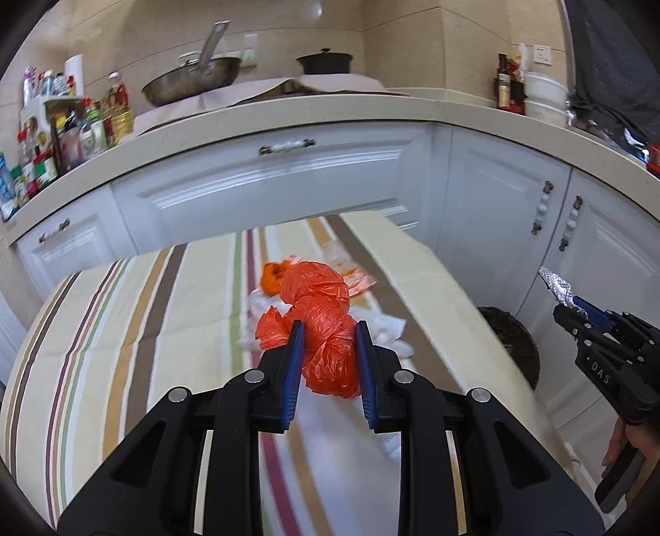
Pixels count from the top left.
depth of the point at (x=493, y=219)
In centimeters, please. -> 53 cm or so.
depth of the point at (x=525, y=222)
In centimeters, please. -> 44 cm or so.
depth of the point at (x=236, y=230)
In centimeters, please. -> 55 cm or so.
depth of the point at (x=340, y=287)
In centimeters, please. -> 14 cm or so.
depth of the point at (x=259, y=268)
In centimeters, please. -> 34 cm or so.
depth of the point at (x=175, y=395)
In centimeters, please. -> 6 cm or so.
